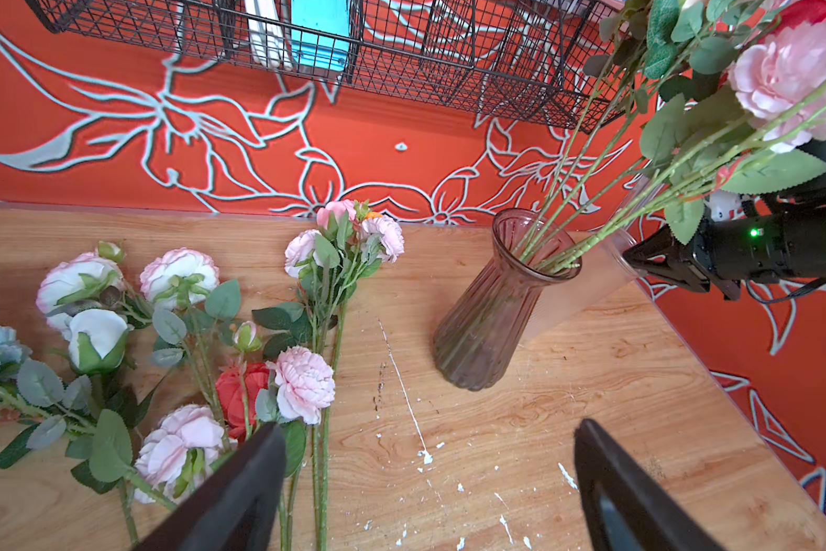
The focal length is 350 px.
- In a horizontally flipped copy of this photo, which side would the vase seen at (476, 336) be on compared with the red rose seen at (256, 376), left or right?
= left
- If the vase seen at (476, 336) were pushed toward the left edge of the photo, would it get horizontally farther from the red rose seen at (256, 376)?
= no
